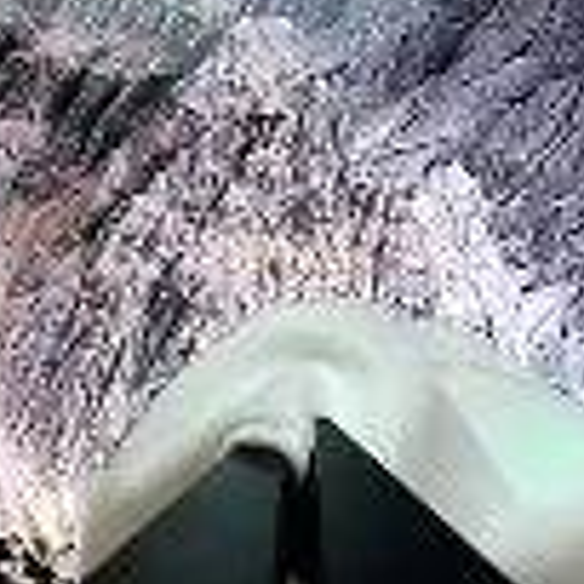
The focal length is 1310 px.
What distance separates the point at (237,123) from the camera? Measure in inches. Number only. 20.8
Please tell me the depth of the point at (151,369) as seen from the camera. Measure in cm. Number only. 50.2
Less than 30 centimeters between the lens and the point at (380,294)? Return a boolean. False
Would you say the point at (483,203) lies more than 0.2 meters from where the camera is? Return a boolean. True
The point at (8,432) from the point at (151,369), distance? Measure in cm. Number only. 6.1
